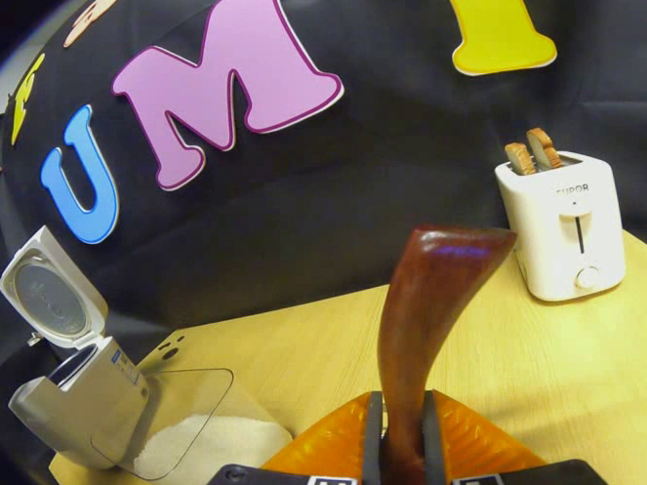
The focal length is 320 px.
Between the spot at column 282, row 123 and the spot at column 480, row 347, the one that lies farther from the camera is the spot at column 282, row 123.
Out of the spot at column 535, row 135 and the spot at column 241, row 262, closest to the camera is the spot at column 535, row 135.
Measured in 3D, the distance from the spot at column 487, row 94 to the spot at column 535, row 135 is 9 cm.
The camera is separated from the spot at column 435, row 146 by 39 cm.
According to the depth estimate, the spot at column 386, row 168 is 42 cm from the camera.
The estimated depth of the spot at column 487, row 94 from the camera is 33 cm.
